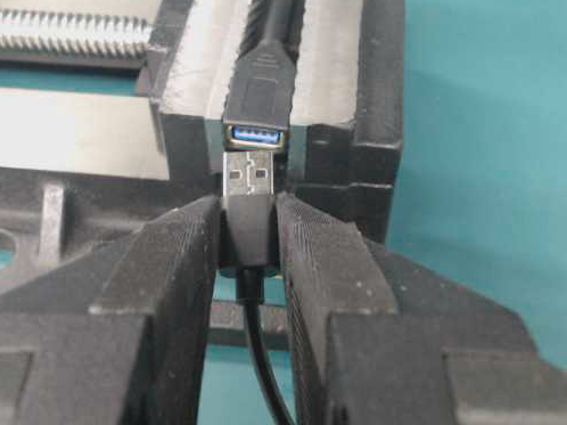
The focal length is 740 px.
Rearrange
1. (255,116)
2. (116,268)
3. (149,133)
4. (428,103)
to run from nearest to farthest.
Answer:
(116,268) → (255,116) → (149,133) → (428,103)

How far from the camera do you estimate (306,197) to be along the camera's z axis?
0.219 metres

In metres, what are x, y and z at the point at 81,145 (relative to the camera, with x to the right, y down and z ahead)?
(-0.065, -0.022, 0.235)

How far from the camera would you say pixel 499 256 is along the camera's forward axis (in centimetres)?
24.1

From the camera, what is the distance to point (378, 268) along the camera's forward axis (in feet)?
0.344

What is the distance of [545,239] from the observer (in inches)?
9.71

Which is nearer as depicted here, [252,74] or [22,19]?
[252,74]

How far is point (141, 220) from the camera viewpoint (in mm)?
236

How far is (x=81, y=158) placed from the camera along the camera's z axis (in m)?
0.230

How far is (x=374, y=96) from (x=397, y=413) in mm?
155

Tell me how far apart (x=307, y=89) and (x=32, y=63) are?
0.516 ft

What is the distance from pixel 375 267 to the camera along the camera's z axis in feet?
0.346

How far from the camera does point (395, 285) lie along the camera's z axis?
0.098 metres

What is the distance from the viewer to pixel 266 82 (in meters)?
0.208

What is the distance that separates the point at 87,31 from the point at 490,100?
0.156m

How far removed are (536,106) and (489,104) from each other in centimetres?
1.8

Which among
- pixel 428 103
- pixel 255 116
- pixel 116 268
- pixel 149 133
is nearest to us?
pixel 116 268

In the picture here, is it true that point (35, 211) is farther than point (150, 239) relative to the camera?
Yes

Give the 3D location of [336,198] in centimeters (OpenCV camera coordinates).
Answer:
(1.6, -0.4, 22.0)

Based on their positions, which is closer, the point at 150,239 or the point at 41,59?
the point at 150,239

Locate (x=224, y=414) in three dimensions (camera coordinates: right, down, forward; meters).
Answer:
(-0.016, 0.056, 0.203)
